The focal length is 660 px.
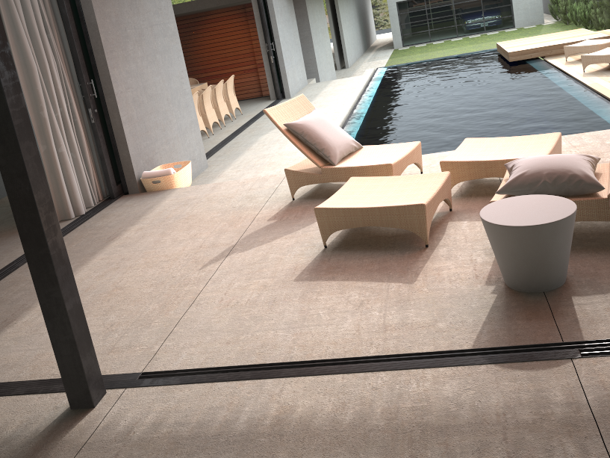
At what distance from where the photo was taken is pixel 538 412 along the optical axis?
2496 millimetres

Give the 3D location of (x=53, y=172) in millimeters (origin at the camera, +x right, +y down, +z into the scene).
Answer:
(-2448, -546, 6384)

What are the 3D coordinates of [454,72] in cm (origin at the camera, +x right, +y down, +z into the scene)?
(324, -340, 1407)

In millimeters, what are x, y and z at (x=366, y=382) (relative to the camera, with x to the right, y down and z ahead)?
(260, 648, 2886)

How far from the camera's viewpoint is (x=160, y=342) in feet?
12.0

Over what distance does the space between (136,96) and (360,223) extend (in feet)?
13.1

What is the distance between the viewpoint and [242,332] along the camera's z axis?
3592 millimetres

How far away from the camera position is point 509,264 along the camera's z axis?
3384mm

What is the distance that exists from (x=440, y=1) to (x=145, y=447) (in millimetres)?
29968

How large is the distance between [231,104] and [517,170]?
31.8ft

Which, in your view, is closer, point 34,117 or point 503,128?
point 34,117

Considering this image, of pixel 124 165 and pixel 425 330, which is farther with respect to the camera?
pixel 124 165

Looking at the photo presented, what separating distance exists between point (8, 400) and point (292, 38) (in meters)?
13.6

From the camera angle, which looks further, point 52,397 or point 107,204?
point 107,204

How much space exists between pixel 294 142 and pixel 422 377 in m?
3.09

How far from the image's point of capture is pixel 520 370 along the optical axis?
276cm

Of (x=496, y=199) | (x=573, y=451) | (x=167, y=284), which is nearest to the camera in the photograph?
(x=573, y=451)

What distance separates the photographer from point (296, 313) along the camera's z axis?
368cm

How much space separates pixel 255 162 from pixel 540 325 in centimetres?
631

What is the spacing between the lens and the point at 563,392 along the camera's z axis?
8.46 ft

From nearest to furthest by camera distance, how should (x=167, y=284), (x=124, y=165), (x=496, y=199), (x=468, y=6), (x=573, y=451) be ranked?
(x=573, y=451) < (x=496, y=199) < (x=167, y=284) < (x=124, y=165) < (x=468, y=6)

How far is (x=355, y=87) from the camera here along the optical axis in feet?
48.1

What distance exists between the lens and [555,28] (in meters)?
25.7
